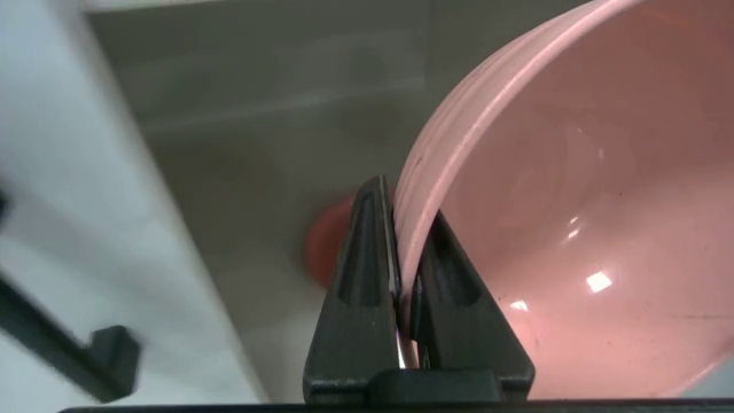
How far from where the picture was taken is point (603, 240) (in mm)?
151

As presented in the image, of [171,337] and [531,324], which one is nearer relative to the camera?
[531,324]

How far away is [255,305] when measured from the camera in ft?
1.152

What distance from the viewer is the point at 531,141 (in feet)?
0.446

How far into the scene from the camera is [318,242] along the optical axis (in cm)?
39.0

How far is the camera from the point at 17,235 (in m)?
0.121

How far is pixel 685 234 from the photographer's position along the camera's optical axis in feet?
0.454

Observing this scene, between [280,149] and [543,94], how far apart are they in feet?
1.068

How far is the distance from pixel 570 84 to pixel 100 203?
0.161m

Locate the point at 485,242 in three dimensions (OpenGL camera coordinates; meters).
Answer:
(0.048, -0.013, -0.149)

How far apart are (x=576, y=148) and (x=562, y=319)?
0.068m

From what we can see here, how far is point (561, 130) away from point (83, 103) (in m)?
0.153

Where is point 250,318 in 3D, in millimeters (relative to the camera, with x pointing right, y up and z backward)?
(-104, -98, -342)

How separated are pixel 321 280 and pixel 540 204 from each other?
0.261 meters

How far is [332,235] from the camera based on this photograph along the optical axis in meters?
0.396

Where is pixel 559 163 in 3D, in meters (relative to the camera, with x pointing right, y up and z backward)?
(0.074, 0.018, -0.142)

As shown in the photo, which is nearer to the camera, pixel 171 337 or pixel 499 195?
pixel 499 195

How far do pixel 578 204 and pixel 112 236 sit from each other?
17.9 cm

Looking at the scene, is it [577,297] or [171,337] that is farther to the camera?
[171,337]

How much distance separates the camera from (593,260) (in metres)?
0.152

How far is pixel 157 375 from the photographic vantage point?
20.5 centimetres
